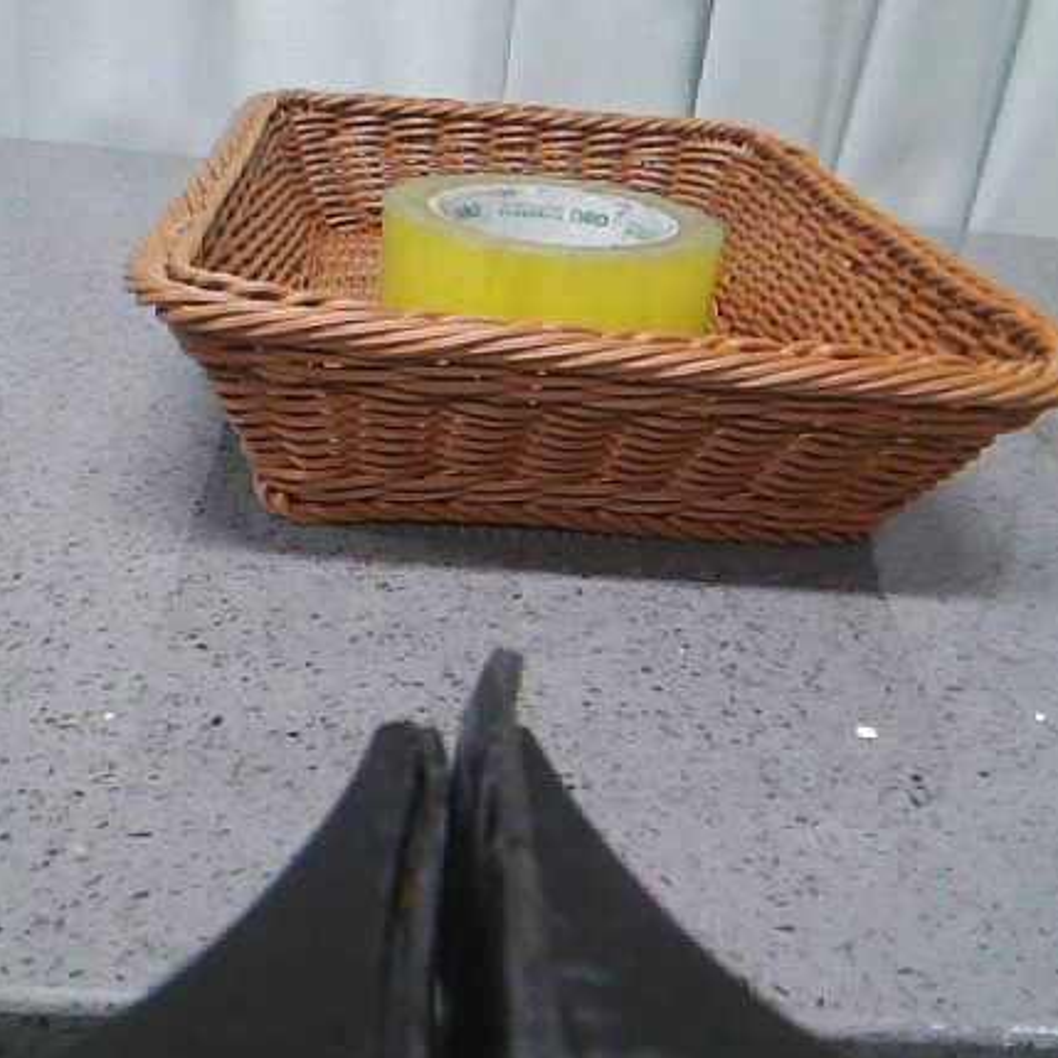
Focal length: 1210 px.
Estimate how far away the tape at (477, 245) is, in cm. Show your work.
True span ≈ 10.4 cm
Edge pixels: (383, 236), (718, 263)
Span in pixels = sqrt((718 - 383)^2 + (263 - 236)^2) = 336 px
Depth = focal length * true span / span in pixels = 1210 * 10.4 / 336 = 37.5 cm
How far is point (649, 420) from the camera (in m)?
0.290
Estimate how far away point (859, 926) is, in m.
0.210
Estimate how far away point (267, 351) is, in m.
0.273
